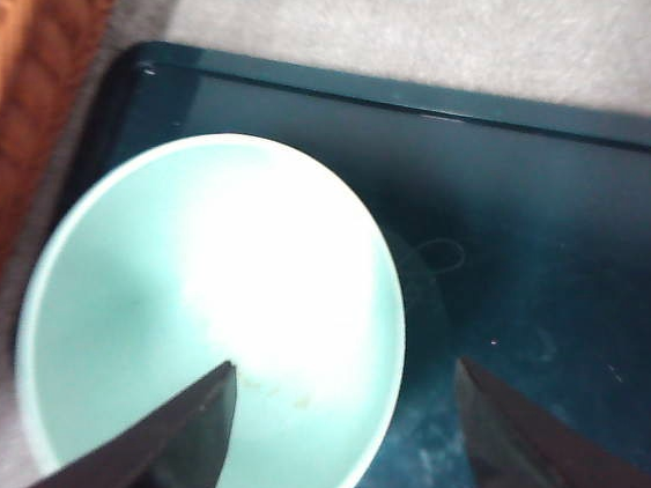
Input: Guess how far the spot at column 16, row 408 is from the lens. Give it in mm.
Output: I'd estimate 235 mm.
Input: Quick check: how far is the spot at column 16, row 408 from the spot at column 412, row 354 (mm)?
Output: 178 mm or so.
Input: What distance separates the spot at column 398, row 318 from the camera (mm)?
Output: It's roughly 133 mm from the lens.
